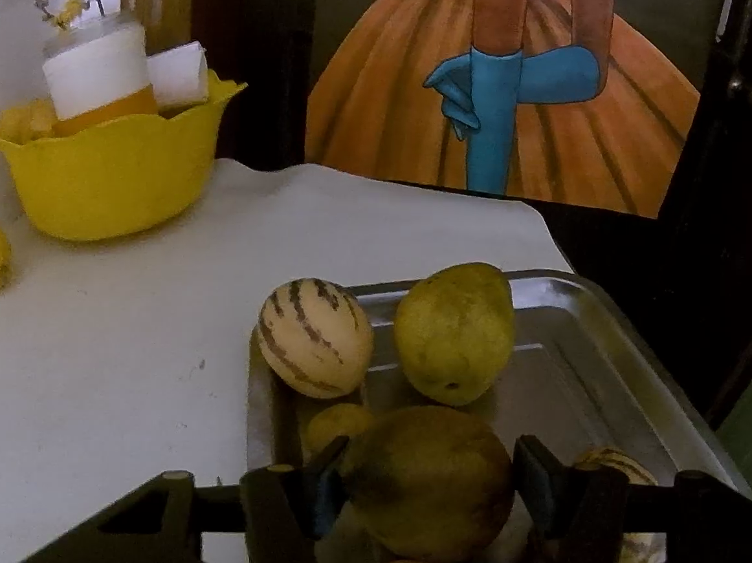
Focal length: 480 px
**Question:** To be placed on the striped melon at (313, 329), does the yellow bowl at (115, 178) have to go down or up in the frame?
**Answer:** Down.

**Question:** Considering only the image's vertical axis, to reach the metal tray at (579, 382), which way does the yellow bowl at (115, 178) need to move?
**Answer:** Down.

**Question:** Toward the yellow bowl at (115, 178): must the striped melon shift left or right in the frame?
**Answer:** Left.

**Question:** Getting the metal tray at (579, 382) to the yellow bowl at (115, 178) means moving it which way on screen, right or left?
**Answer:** Left.

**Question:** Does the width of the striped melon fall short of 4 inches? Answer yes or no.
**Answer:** Yes.

